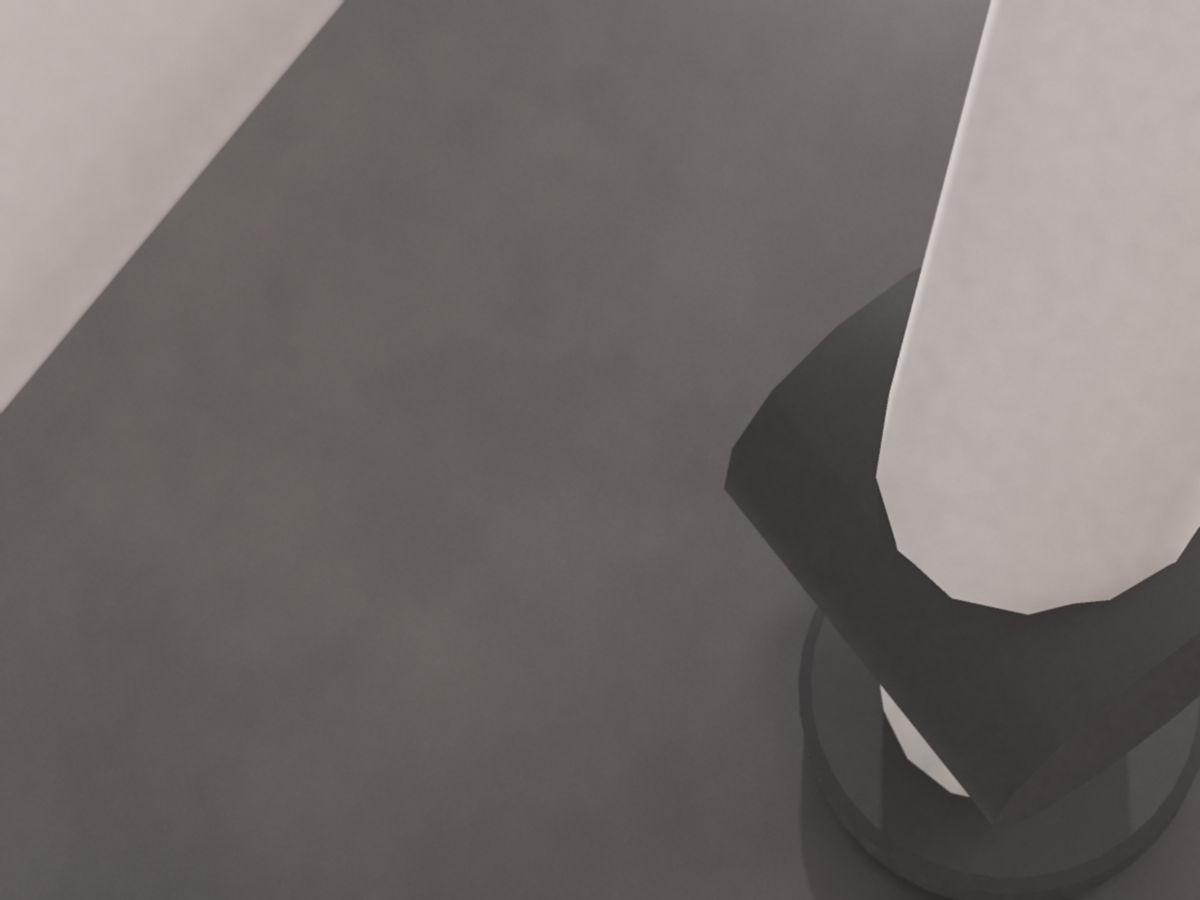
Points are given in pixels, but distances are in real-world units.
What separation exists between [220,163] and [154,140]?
2.078ft

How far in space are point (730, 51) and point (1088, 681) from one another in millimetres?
370

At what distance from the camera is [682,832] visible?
0.68m

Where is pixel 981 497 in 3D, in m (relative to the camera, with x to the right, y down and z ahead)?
(0.072, 0.009, 0.417)

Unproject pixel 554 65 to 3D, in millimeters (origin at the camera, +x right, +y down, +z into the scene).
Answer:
(-16, -134, 771)

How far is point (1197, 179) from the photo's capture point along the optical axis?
30.8 centimetres

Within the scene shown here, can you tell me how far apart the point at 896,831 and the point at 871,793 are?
13mm

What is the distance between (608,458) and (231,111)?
558 millimetres

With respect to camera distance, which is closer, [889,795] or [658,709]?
[889,795]

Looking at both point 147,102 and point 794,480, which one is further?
point 794,480

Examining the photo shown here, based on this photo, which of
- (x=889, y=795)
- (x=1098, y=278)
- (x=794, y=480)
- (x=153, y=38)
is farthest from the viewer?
(x=889, y=795)

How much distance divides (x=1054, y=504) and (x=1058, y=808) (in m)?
0.24

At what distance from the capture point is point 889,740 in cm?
64.1

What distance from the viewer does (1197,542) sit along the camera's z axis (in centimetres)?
45.2

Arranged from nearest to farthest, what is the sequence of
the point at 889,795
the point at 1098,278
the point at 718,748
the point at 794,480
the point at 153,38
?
1. the point at 153,38
2. the point at 1098,278
3. the point at 794,480
4. the point at 889,795
5. the point at 718,748

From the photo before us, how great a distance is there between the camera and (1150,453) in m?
0.38

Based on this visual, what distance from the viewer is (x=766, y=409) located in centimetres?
48.4

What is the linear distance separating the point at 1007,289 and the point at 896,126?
0.39 meters

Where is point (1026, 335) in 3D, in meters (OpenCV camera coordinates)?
(0.070, -0.019, 0.364)

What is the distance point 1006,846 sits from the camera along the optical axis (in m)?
0.63

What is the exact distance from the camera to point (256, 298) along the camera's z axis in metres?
0.76

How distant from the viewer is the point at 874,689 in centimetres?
64.6
